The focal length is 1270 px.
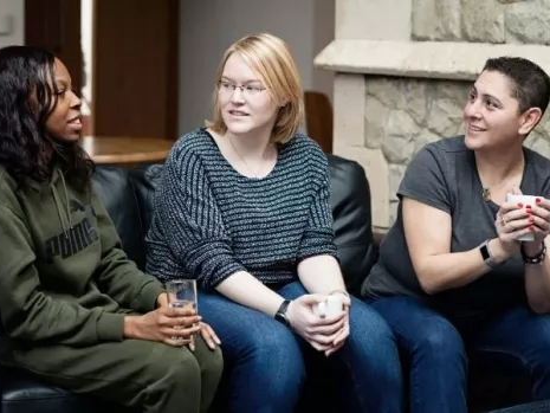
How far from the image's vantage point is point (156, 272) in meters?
3.16

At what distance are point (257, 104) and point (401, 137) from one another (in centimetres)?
106

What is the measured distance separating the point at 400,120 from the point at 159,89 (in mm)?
3607

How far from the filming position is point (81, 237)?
9.48ft

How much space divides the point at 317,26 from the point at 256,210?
358cm

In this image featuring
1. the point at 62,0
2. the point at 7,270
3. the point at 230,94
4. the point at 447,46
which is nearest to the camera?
the point at 7,270

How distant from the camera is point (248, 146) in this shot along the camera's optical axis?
3169 mm

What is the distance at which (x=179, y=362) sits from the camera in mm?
2667

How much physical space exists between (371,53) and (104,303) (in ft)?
4.97

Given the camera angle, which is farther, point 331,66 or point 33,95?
point 331,66

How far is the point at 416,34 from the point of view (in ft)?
13.1

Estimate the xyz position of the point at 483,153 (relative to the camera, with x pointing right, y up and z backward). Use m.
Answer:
(0.53, 0.14, -3.24)

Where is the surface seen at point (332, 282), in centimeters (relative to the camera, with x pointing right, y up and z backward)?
(14, -19, -313)

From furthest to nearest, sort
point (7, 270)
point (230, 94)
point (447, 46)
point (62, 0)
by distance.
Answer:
point (62, 0) → point (447, 46) → point (230, 94) → point (7, 270)

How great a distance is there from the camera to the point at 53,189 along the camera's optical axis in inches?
112

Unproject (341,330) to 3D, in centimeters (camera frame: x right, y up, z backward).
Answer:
(15, -28, -291)

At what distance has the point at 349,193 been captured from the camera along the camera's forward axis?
365 cm

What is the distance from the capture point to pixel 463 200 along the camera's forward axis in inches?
126

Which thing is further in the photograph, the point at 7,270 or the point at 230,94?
the point at 230,94

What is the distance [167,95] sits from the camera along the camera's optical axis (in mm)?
7479

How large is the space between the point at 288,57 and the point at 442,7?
95 centimetres

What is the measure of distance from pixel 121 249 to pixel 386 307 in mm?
690
